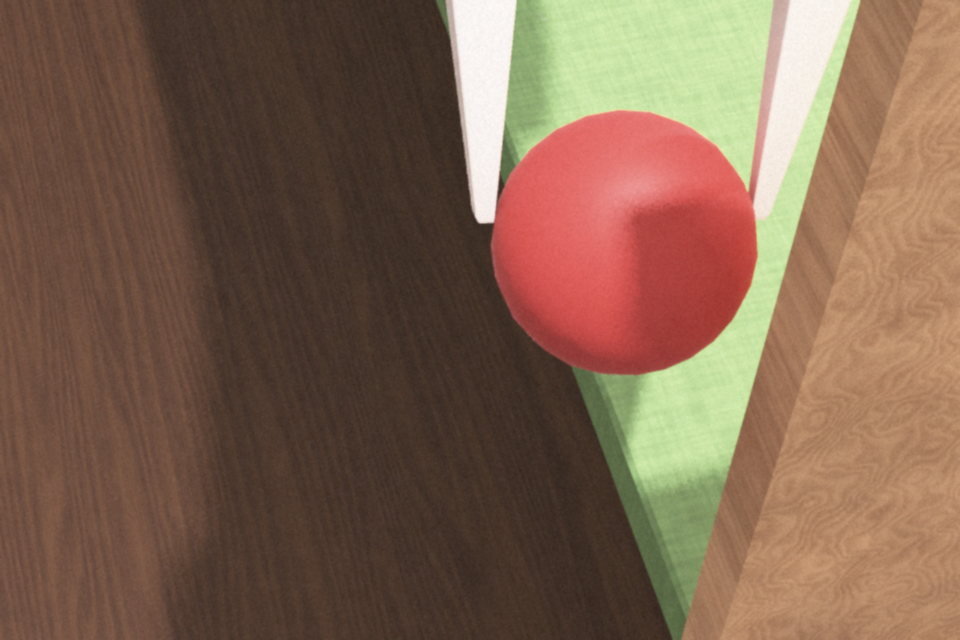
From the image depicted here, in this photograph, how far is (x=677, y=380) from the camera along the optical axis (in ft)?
2.327

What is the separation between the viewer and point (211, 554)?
166.2 cm

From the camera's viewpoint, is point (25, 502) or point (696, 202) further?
point (25, 502)

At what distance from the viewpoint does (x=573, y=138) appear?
502 millimetres

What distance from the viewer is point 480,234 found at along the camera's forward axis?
1861 mm

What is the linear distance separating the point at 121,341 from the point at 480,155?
132.0 centimetres

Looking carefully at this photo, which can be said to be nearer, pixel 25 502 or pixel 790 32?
pixel 790 32

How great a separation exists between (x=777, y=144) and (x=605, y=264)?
0.063 m

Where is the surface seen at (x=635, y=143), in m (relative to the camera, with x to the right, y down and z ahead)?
(0.039, -0.045, 0.495)

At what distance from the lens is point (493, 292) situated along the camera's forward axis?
1.824m

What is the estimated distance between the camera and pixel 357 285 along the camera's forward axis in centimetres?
182.3

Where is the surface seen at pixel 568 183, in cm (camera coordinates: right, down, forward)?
(2.2, -3.4, 49.2)

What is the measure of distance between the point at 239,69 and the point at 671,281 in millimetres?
1523

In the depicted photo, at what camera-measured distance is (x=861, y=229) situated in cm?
41.6

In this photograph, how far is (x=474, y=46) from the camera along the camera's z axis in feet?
1.589

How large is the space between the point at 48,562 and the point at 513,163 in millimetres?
999

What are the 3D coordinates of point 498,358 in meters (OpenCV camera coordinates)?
(0.017, 0.035, 1.783)

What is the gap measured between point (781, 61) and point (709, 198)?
0.135 feet

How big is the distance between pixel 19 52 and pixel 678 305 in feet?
5.195

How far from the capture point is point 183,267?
5.997 ft

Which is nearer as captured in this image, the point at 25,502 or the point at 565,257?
the point at 565,257
